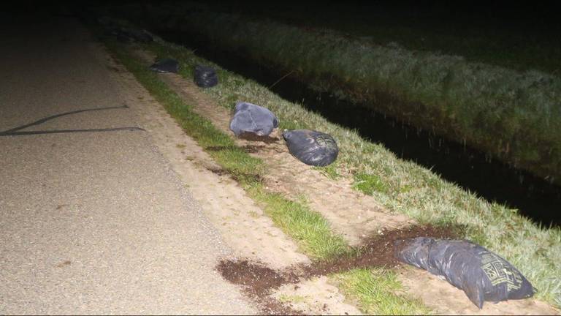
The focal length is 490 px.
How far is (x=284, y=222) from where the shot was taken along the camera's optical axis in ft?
16.3

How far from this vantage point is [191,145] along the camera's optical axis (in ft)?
23.4

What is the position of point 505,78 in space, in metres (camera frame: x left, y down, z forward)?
(-4.75, -1.68, 10.38)

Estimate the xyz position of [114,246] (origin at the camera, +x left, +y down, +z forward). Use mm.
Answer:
(1483, 785, 4379)

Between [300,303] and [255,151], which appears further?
[255,151]

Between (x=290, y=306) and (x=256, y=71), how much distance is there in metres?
13.0

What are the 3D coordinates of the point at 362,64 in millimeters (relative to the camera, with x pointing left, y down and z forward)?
(-2290, -2616, 13680)

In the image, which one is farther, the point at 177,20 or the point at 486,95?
the point at 177,20

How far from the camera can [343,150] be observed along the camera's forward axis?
7.27 metres

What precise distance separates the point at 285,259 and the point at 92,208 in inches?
83.4

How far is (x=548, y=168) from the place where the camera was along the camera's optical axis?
27.3 ft

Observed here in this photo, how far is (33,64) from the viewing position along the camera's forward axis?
12.7 metres

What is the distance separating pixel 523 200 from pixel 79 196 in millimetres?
6108

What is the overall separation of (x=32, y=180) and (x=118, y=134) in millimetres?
1871

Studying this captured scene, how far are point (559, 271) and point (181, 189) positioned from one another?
3.89 m

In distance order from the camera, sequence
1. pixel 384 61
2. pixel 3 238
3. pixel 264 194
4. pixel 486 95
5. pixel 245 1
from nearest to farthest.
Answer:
1. pixel 3 238
2. pixel 264 194
3. pixel 486 95
4. pixel 384 61
5. pixel 245 1

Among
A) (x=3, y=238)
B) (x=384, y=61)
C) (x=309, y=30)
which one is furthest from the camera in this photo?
(x=309, y=30)

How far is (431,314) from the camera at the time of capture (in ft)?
12.1

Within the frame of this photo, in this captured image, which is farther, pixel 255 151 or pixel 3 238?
pixel 255 151

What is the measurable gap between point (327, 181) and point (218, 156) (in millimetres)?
1543

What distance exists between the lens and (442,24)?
1942 centimetres

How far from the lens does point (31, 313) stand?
11.7 feet

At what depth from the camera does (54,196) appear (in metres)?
5.30
